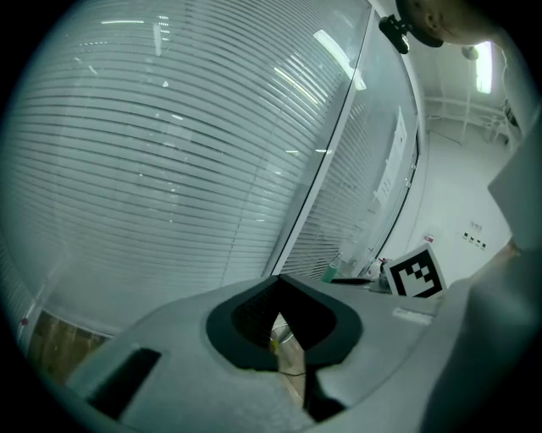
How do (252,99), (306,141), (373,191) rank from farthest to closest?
1. (373,191)
2. (306,141)
3. (252,99)

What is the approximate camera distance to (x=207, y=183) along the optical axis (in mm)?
259

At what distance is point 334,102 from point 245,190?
39.9cm

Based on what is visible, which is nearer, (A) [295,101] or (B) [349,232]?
(A) [295,101]

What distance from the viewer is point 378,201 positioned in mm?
716

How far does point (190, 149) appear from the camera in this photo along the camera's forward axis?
0.21 metres

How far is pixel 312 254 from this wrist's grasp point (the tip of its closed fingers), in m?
0.50

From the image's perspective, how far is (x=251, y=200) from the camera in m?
0.33

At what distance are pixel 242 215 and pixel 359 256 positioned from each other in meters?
1.11

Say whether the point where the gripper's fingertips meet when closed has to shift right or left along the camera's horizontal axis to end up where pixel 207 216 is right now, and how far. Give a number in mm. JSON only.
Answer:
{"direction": "left", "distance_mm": 169}

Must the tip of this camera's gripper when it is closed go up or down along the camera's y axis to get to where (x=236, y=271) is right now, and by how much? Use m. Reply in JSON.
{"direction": "down", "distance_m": 0.145}

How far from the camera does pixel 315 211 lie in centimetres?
45.6

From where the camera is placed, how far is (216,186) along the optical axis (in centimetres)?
27.1

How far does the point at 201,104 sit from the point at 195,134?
6.2cm

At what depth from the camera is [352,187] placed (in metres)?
0.52

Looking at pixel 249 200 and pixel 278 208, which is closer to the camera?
pixel 249 200

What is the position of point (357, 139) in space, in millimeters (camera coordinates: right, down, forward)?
(334, -298, 422)

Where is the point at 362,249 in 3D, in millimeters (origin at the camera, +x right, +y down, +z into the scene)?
(742, 307, 935)

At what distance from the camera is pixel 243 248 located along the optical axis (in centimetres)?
37.8

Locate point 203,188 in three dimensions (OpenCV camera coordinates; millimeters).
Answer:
(-157, -54, 258)

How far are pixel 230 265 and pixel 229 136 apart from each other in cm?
36.1

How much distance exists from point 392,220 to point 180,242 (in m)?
2.50

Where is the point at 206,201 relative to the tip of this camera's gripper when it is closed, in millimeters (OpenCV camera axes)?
(-165, -79, 162)

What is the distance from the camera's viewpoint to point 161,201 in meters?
0.22

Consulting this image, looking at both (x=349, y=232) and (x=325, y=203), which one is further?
(x=349, y=232)

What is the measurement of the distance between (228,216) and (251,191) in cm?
8.7

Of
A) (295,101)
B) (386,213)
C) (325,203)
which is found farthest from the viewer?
(386,213)
